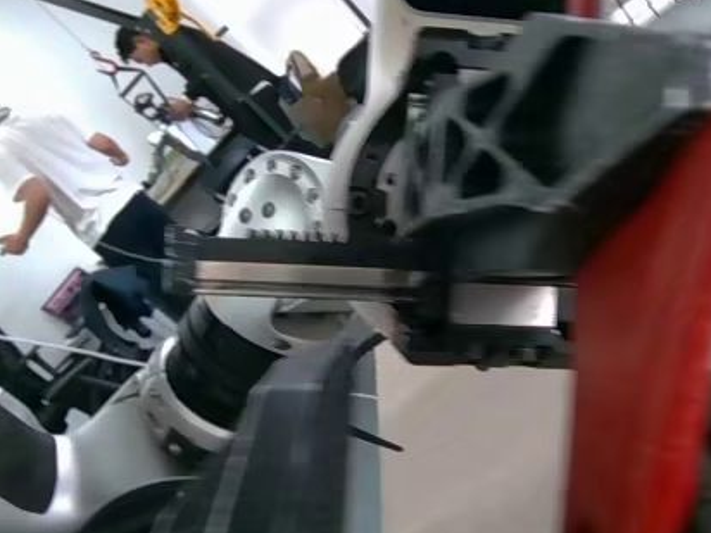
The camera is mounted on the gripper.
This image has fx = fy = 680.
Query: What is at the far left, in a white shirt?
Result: A person
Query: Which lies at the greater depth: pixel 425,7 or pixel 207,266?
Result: pixel 425,7
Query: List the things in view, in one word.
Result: Robot, people, table, gripper
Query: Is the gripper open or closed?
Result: It looks open
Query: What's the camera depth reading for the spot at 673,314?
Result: about 0.055 meters
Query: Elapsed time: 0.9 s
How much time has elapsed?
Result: 0.9 seconds have elapsed.
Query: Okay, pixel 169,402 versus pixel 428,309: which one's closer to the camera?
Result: pixel 428,309
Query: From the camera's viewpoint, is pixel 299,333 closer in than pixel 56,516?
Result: yes
